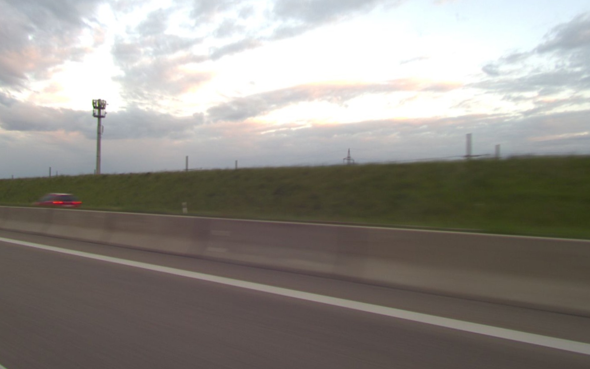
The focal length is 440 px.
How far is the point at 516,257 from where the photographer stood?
5795 mm

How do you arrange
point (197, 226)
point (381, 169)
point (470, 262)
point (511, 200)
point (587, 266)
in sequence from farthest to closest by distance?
point (381, 169) > point (511, 200) > point (197, 226) > point (470, 262) > point (587, 266)

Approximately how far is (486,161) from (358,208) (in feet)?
29.1

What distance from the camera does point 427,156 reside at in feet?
113

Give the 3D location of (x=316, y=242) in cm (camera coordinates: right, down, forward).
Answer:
(34, 93, 737)

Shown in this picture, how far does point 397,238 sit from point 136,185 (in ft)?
159

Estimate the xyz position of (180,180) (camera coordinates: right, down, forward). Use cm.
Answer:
(-1247, -39, 4698)

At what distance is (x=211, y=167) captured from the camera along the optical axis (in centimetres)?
4715

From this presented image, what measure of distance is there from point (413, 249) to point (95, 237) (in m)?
8.30

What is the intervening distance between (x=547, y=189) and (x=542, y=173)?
1.66 metres

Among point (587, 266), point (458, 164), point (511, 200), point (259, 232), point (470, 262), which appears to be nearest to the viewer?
point (587, 266)

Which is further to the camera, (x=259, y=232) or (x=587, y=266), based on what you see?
(x=259, y=232)

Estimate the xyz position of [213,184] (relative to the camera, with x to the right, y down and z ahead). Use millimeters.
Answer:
(-8015, -12, 42679)

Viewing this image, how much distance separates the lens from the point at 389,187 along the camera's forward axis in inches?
1260

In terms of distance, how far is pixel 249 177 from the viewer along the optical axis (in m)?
41.5

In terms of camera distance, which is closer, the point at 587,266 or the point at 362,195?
the point at 587,266

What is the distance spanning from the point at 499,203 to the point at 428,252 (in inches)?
879

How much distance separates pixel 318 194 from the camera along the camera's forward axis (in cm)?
3445

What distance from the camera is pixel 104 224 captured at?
11.2m

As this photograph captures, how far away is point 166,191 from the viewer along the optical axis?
45772 mm

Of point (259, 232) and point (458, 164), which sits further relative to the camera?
point (458, 164)

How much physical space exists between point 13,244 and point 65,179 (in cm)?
6067

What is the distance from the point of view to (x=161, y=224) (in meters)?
9.78
